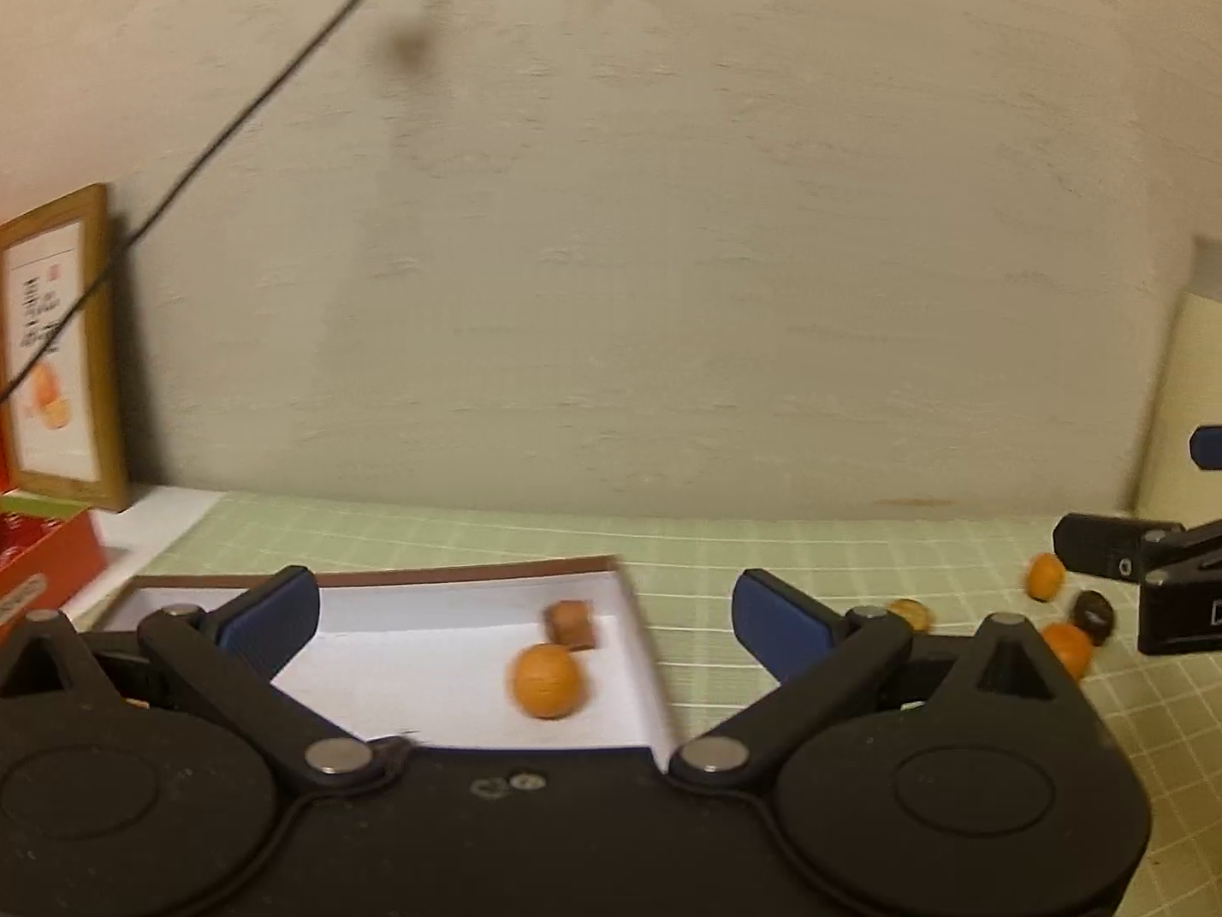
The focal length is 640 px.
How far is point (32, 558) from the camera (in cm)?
38.3
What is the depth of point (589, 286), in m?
0.496
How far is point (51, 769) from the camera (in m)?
0.045
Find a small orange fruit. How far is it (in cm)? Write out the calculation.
Position in the image: (546, 677)
Edge pixels: (509, 681), (584, 681)
Size in pixels = 584 - 509 = 75 px
Physical size ~ 3.8 cm
Distance from the camera = focal length * physical size / size in pixels = 640 * 3.8 / 75 = 32.4 cm
